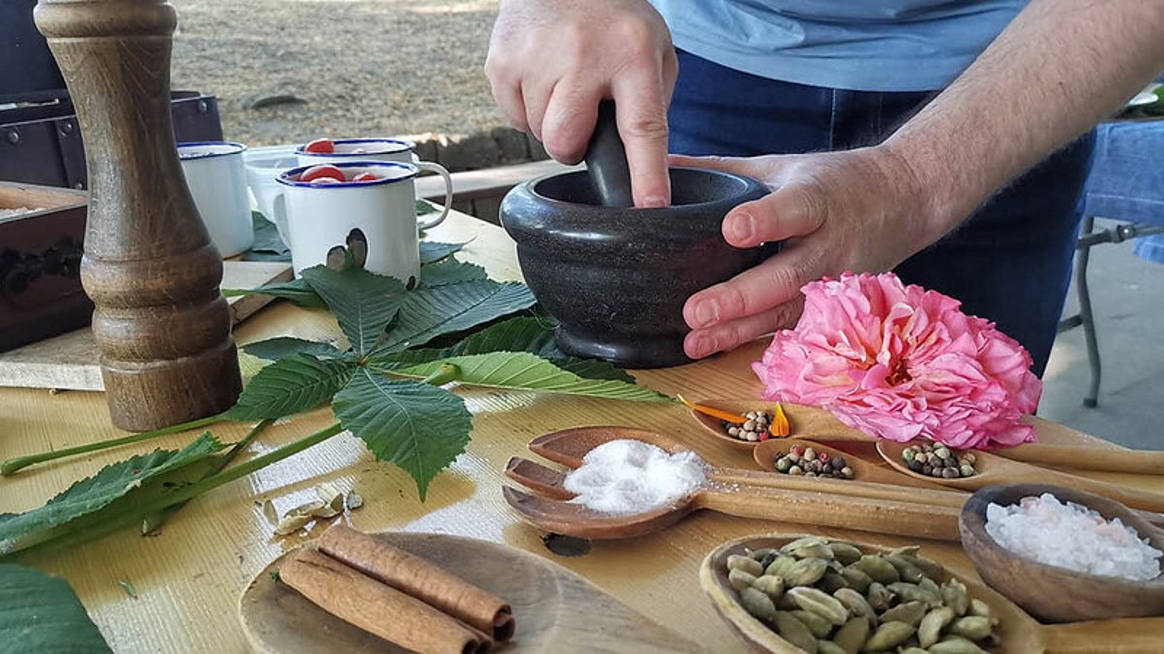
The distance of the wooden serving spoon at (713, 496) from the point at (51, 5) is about 37.3 cm.
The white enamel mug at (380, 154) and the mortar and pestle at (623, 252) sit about 34.8 cm from each other.
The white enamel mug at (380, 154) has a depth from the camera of 97.5 cm.
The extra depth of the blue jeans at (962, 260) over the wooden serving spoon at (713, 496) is 40.1 cm.
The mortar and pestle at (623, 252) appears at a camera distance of 68.4 cm.
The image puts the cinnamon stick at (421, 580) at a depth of 50.7 cm.
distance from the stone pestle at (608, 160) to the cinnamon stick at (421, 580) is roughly 32.9 cm
